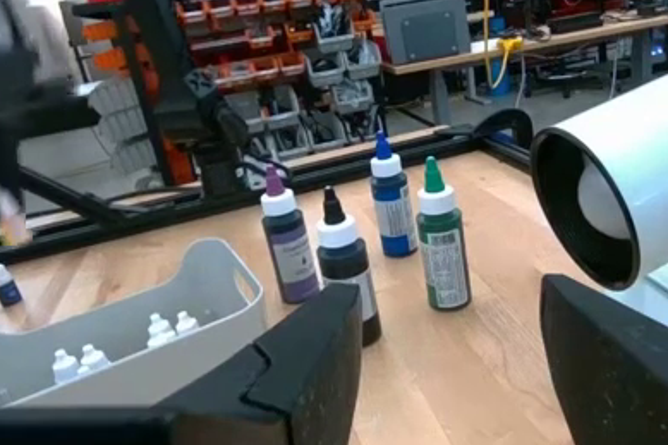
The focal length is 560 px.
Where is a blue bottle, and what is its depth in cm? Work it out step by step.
Pixel: (387, 174)
Opposite edges: (379, 133), (402, 254)
Size in pixels = √((402 - 379)² + (254 - 133)²) = 123 px
Physical size ≈ 11.7 cm
Distance from the camera = focal length × physical size / size in pixels = 560 × 11.7 / 123 = 53.3 cm
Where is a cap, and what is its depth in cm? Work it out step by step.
Pixel: (437, 195)
Opposite edges: (437, 162), (437, 213)
Size in pixels = 213 - 162 = 51 px
Physical size ≈ 3.8 cm
Distance from the camera = focal length × physical size / size in pixels = 560 × 3.8 / 51 = 41.7 cm
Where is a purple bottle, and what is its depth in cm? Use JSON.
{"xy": [284, 222], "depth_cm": 45.8}
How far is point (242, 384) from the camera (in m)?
0.062
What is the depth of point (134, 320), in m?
0.430
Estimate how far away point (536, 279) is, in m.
0.455
